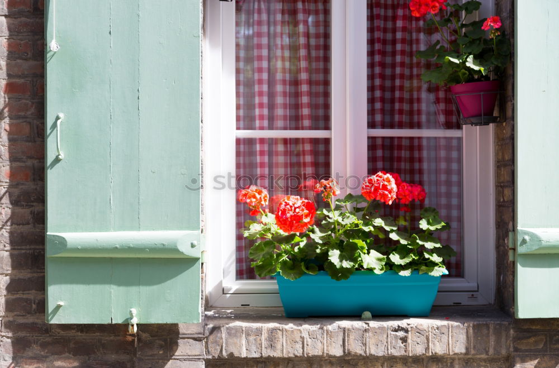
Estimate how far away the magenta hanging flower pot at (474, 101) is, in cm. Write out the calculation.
Opposite edges: (450, 90), (499, 90)
Real size ~ 20.2 cm
Size in the image = 499 - 450 = 49 px
Focal length ~ 490 px
Distance from the camera = focal length * real size / size in the image = 490 * 20.2 / 49 = 202.0 cm
